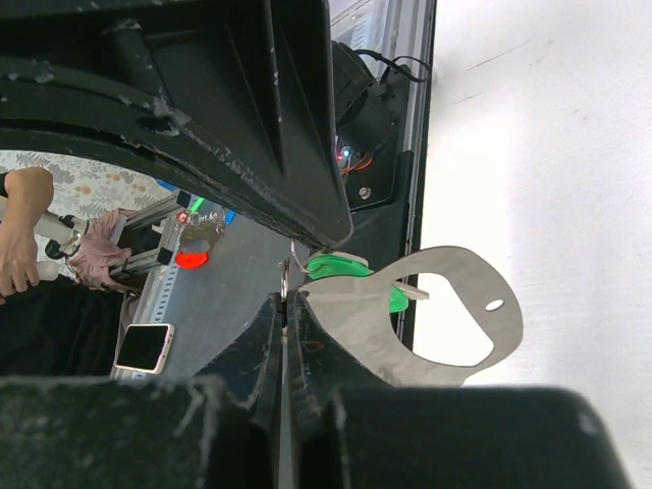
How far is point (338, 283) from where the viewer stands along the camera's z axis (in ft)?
0.512

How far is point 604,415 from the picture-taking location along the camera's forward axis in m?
0.285

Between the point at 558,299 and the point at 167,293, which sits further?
the point at 167,293

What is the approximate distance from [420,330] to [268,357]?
1.066ft

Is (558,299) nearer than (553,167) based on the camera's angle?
Yes

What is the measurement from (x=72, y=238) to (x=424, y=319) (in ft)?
2.846

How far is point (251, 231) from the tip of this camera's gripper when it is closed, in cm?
51.1

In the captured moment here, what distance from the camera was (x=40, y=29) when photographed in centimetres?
7.5

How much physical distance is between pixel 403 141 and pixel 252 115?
1.329ft

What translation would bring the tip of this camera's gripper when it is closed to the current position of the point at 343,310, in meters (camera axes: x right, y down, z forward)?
(0.020, 0.005, 0.016)

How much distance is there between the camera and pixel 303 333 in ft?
0.337

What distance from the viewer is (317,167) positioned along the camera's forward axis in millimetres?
146

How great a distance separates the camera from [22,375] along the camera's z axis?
878 millimetres

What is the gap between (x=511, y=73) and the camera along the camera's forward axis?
0.450 meters

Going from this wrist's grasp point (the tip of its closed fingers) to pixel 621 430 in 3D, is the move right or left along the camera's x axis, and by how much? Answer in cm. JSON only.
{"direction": "right", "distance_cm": 19.1}

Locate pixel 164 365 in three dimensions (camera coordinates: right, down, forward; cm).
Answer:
(-24.9, 18.6, 65.7)

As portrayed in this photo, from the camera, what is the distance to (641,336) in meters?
0.290

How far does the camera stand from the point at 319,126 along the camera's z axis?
5.62 inches

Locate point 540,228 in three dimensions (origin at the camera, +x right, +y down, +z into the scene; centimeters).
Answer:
(16.9, -1.2, 36.3)

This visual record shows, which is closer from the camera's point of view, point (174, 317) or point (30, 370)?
point (174, 317)

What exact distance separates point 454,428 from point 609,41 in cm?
46.8

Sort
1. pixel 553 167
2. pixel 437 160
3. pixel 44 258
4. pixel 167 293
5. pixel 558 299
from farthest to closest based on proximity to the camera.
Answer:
pixel 44 258 > pixel 167 293 > pixel 437 160 > pixel 553 167 > pixel 558 299

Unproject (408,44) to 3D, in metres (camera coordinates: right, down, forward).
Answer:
(0.103, -0.255, 0.571)

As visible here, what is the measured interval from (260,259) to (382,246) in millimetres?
204

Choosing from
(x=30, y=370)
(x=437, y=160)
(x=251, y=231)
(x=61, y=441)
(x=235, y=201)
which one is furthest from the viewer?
(x=30, y=370)

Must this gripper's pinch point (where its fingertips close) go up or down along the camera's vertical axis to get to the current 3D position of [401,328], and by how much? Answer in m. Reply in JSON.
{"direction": "down", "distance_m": 0.058}

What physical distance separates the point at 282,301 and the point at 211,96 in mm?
62
